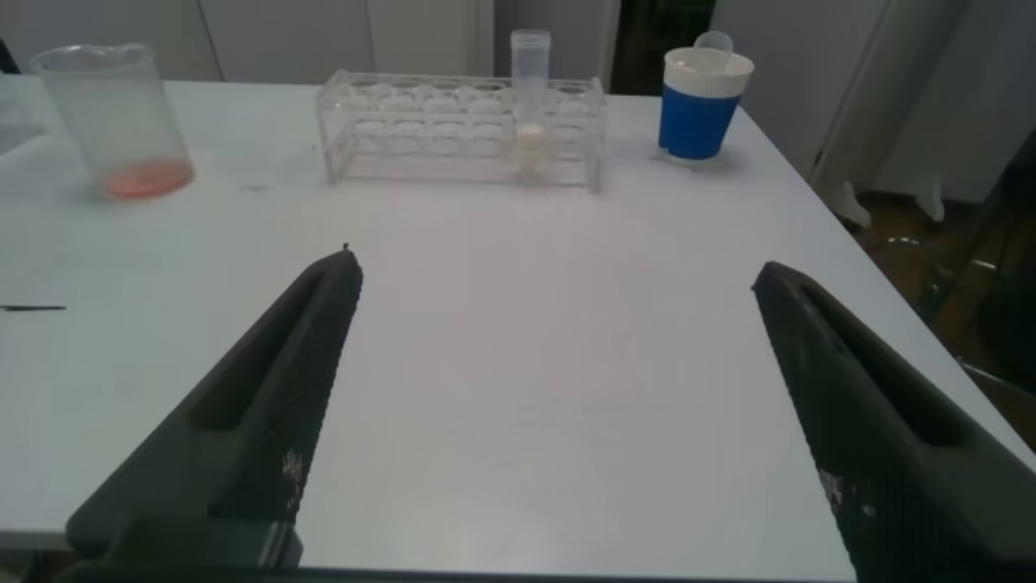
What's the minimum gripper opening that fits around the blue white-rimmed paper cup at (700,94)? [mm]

64mm

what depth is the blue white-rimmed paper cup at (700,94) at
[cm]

45.6cm.

